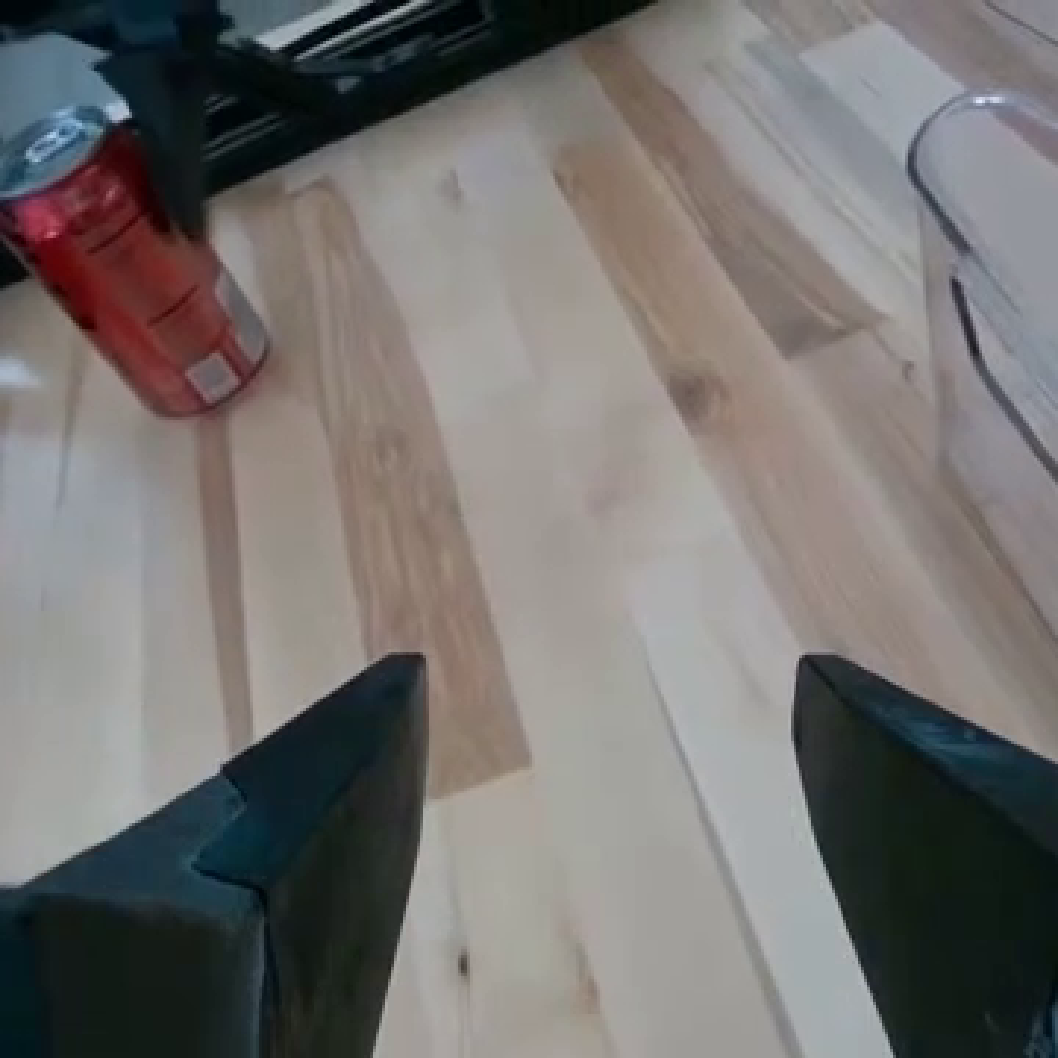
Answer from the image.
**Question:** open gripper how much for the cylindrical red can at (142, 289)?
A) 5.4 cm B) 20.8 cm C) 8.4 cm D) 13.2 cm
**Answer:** A)

